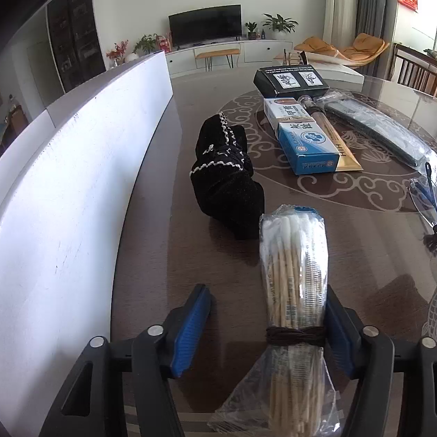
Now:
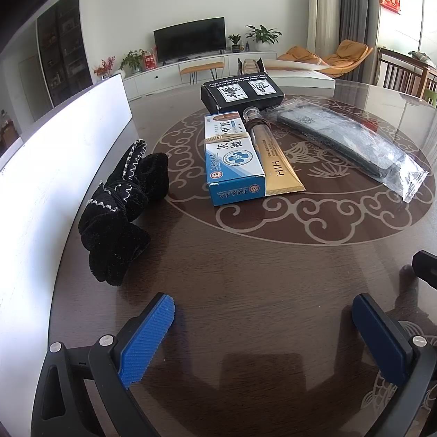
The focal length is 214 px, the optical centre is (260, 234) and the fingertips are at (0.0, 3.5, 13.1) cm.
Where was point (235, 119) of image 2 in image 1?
[295, 105]
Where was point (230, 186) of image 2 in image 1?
[313, 159]
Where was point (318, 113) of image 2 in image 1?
[359, 107]
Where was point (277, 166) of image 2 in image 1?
[340, 148]
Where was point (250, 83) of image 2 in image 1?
[301, 74]
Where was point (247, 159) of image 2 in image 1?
[322, 140]
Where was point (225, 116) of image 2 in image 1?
[285, 101]
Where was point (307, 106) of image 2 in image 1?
[348, 99]
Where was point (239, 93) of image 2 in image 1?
[293, 81]
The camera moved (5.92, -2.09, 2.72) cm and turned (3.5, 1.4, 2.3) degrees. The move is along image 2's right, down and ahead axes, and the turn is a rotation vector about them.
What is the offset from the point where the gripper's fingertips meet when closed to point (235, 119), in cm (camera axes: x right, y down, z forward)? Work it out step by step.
Same point in image 1: (295, 105)
Lens distortion: too large to triangulate
Depth by eye ≈ 21.0 cm
Right of the camera ≈ -2.8 cm
Down from the camera ≈ -12.5 cm
Offset = (right, down, depth) - fingertips = (-2.8, -12.5, 21.0) - (0.0, 3.5, 13.1) = (-2.8, -16.0, 7.9) cm
Between the fingers? no
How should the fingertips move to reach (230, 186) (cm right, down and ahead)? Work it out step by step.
Same point in image 1: (313, 159)
Lens distortion: small
With the camera's turn undone = (313, 159) rotated by (-3.5, -1.4, -2.3) degrees = (304, 172)
Shift in x = 304 - 230 = 74 px
Pixels from centre = 304 - 260 = 44 px
Depth = (focal length × move right - pixels from centre × move ahead) / shift = (214 × 5.92 - 44 × 2.72) / 74 = (1266.88 - 119.68) / 74 = 1147.2 / 74 = 15.5 cm
Right of the camera = (x - centre x) × depth / focal length = (230 - 260) × 15.5 / 214 = -2.2 cm
Down from the camera = (y - centre y) × depth / focal length = (186 - 234) × 15.5 / 214 = -3.5 cm
Offset = (right, down, depth) - fingertips = (-2.2, -3.5, 15.5) - (0.0, 3.5, 13.1) = (-2.2, -7.0, 2.4) cm
Between the fingers? no
